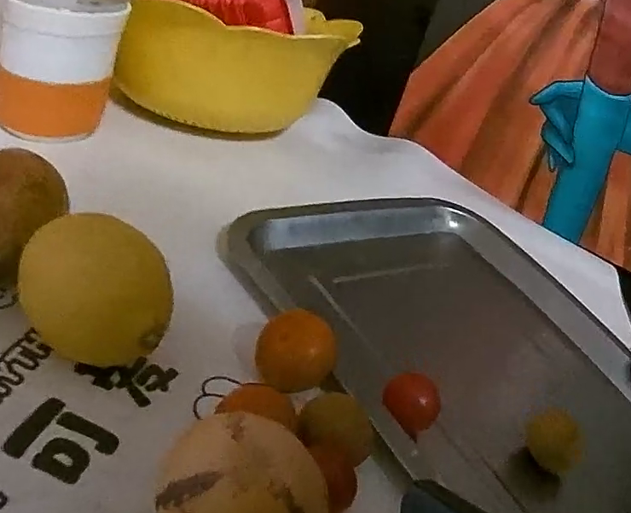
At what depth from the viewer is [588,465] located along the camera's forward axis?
0.924ft

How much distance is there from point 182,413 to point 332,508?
0.221 feet

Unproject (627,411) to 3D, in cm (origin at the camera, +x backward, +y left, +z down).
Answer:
(-32.8, -18.5, 8.2)

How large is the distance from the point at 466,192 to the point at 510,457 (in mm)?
332

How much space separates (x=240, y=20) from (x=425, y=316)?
0.249 meters

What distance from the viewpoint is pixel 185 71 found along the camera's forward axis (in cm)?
42.1

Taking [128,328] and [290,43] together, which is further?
[290,43]

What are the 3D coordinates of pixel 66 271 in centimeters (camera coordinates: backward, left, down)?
(-20.6, 8.5, 0.4)

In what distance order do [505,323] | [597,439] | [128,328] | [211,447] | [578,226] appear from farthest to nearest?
1. [578,226]
2. [505,323]
3. [597,439]
4. [128,328]
5. [211,447]

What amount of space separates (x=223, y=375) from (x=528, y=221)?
0.399 m

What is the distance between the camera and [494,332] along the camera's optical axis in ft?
1.154

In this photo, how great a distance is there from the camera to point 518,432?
0.938 ft

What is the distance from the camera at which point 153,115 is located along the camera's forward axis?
1.566ft

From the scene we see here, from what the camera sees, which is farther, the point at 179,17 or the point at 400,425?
the point at 179,17

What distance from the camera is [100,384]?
224 mm

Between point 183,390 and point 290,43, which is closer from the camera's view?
point 183,390

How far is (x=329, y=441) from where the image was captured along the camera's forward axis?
0.716 ft

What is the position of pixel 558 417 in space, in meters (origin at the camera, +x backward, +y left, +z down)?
(-0.266, -0.113, 0.069)

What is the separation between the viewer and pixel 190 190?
0.388 metres

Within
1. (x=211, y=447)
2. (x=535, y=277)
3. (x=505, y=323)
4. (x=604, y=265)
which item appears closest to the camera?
(x=211, y=447)

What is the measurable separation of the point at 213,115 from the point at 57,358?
0.267 m

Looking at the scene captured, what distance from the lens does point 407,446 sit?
237 millimetres

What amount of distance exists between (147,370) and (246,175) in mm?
220
